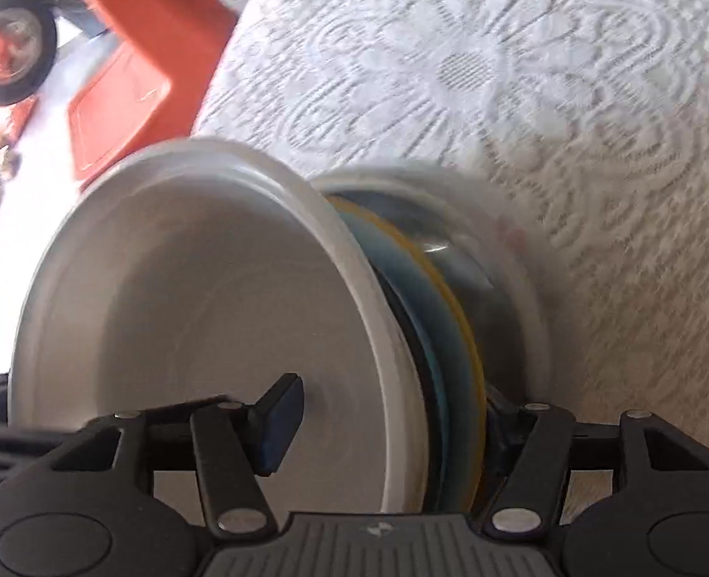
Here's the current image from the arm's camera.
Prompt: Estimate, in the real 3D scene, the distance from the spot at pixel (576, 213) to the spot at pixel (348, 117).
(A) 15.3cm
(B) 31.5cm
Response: A

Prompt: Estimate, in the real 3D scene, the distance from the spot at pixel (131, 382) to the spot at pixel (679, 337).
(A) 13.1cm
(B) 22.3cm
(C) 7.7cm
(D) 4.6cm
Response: B

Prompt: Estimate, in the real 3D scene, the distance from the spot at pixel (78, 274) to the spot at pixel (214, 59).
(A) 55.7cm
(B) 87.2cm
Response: A

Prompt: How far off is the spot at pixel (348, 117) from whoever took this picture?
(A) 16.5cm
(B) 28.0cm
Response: B

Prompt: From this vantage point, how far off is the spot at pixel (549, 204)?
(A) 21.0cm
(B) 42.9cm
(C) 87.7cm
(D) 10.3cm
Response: A

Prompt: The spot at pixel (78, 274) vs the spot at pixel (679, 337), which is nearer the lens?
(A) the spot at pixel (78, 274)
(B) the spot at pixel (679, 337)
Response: A

